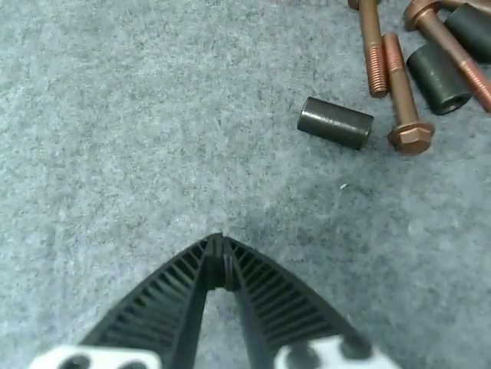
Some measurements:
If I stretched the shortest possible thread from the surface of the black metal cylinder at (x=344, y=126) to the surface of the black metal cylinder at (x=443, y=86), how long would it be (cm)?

approximately 3.3 cm

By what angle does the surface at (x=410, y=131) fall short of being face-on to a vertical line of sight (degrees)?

approximately 14 deg

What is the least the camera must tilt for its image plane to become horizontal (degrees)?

approximately 22 deg

